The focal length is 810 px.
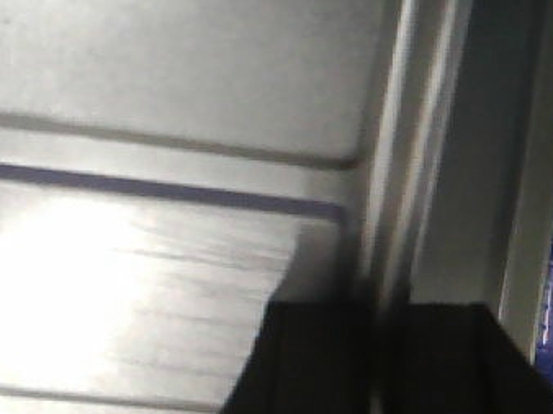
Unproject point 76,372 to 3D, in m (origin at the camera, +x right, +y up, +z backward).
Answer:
(-0.032, -0.027, -0.139)

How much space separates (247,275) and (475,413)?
52 mm

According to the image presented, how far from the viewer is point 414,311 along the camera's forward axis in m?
0.106

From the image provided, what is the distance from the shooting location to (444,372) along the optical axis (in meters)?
0.093

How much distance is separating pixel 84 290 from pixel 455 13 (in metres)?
0.072

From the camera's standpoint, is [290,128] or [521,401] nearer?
[521,401]

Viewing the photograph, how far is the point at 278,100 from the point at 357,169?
0.016 meters

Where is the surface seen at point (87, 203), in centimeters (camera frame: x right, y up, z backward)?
(-2.9, 0.1, -13.0)

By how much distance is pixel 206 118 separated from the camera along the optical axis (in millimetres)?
125

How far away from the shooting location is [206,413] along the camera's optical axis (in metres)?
0.141

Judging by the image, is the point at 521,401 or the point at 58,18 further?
the point at 58,18

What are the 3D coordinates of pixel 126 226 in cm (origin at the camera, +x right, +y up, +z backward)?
(-2.3, -0.3, -13.0)

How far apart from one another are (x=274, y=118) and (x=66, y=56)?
0.105 feet

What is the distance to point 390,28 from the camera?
0.390 feet

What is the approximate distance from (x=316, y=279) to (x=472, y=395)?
1.66 inches

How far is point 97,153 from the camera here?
12.7 centimetres

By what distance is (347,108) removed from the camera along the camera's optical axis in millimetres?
124

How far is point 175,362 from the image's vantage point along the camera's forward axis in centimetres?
13.8

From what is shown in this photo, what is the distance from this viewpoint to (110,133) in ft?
0.413
